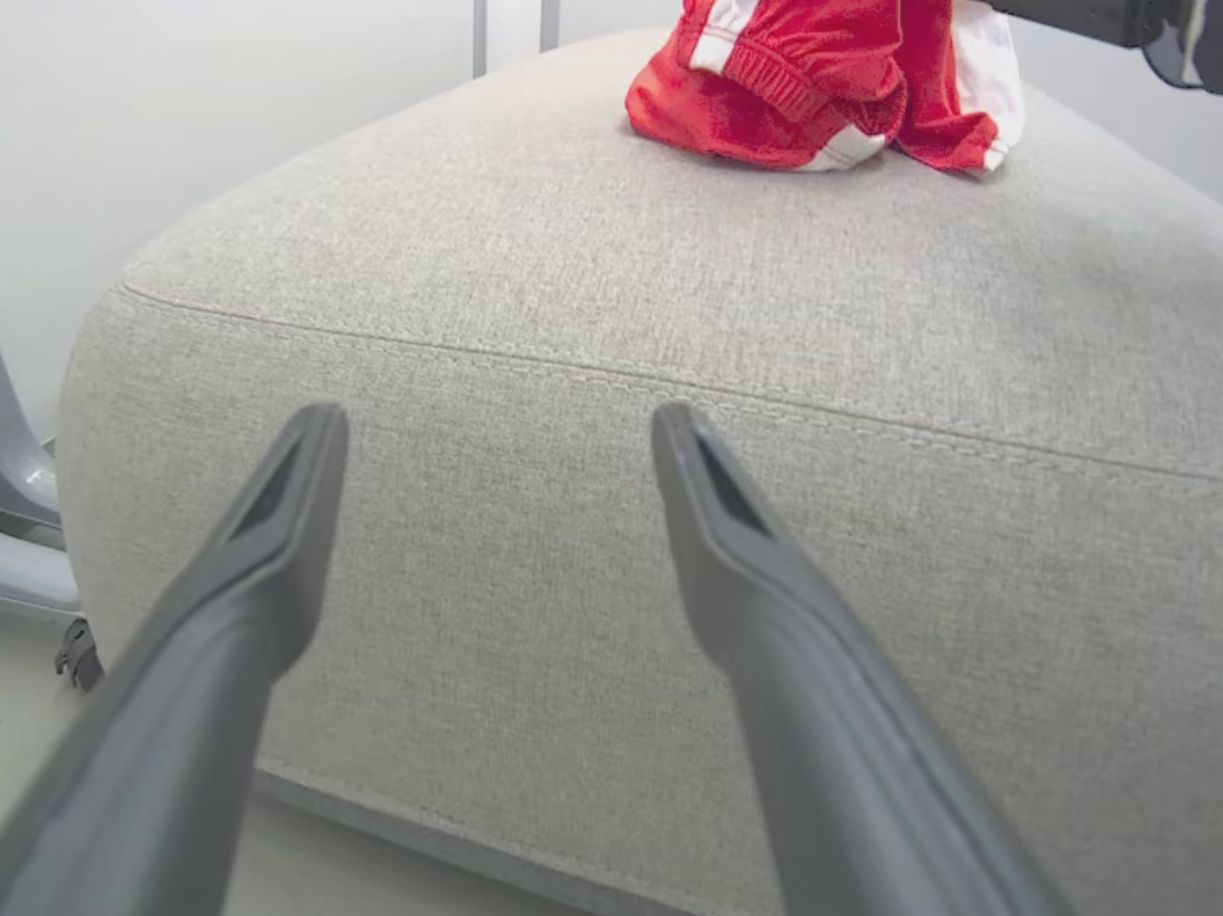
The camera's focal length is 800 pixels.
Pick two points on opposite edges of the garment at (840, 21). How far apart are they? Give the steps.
Real span ≈ 15.3 cm
Edge pixels: (682, 19), (1006, 24)
Span in pixels = sqrt((1006 - 682)^2 + (24 - 19)^2) = 324 px
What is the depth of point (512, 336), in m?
0.270
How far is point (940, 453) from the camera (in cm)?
22.8
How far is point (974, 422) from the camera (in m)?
0.229
